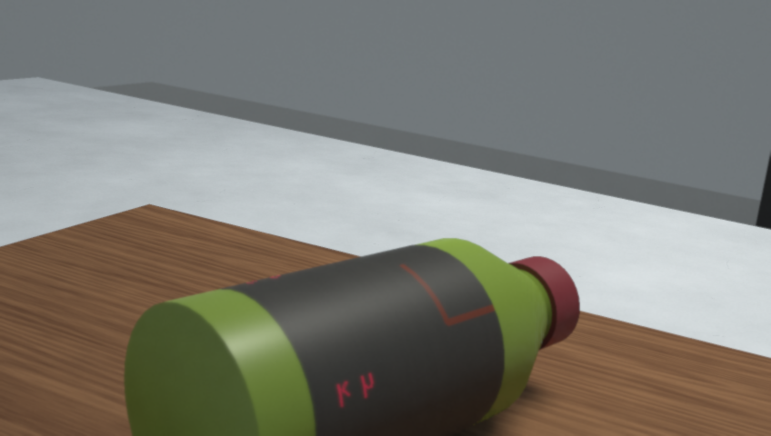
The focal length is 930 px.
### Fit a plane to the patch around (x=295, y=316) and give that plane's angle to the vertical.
66°

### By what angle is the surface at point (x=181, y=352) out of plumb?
0°

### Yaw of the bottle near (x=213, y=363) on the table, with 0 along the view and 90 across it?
43°

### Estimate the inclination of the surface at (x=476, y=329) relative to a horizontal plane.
62°

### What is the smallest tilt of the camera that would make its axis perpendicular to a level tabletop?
74°

